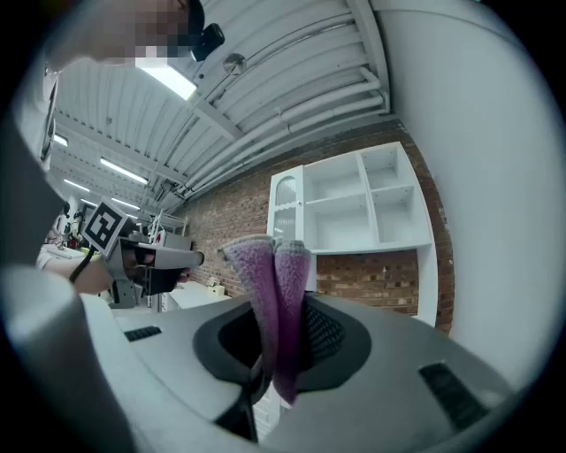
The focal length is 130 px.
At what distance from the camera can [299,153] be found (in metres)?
1.49

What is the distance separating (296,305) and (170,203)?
16.142ft

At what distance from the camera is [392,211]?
77.1cm

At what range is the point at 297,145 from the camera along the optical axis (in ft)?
5.04

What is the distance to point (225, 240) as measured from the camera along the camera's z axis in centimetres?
178.6

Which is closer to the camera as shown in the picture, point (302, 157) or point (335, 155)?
point (335, 155)

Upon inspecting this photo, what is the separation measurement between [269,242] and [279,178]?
3.471ft

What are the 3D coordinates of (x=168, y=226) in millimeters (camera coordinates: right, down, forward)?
(-3030, 84, 2899)

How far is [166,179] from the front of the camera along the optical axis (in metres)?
2.70

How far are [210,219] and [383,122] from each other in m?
2.83

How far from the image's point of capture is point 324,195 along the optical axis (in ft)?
3.51

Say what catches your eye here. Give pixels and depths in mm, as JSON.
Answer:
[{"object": "purple cloth", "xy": [282, 304], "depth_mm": 82}]

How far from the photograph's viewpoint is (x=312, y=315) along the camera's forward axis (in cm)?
7.8

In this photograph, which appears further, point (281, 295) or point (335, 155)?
point (335, 155)

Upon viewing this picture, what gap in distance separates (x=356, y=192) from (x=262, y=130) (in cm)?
123.7

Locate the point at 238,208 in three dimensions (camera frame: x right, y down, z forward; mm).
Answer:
(-621, -217, 1808)

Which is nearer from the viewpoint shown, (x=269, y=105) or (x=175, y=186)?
(x=269, y=105)

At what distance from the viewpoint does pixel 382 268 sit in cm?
78.0
